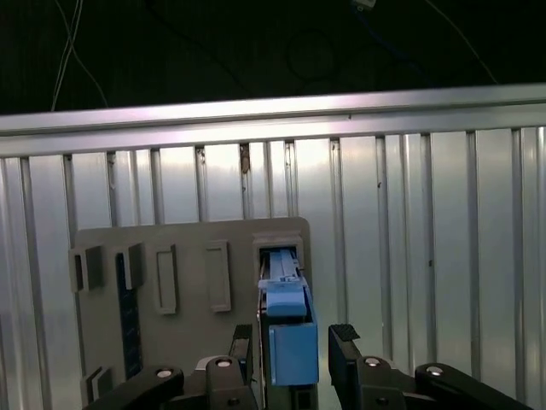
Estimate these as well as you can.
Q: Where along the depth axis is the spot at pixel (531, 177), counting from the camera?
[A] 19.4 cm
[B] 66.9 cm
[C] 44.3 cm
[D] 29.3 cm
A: [D]
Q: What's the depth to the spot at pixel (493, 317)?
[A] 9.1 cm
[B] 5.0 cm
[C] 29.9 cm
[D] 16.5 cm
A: [C]
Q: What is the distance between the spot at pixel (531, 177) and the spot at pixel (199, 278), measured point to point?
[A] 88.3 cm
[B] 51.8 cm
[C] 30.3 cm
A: [C]
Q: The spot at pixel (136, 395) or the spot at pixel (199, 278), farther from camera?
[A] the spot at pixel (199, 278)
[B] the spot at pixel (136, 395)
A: [A]
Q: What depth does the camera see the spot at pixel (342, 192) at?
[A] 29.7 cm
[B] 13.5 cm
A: [A]
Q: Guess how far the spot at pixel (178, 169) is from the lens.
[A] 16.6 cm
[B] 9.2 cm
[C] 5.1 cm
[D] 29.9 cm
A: [D]
